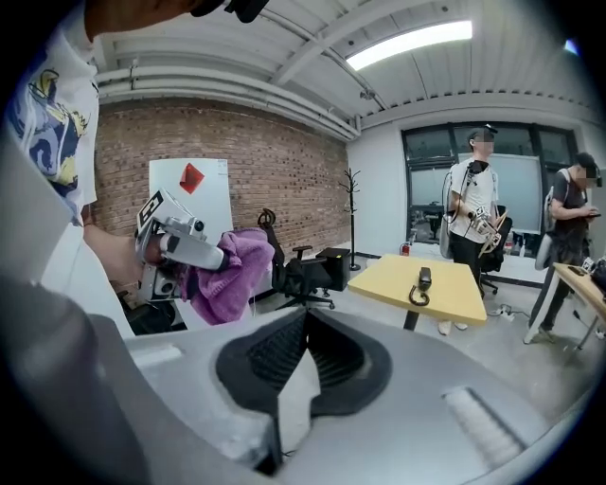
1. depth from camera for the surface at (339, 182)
255 cm.
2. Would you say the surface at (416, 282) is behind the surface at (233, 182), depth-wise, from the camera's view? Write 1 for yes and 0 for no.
0
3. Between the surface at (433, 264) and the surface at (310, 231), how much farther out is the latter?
147 cm.
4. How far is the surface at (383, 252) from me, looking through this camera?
252 cm.
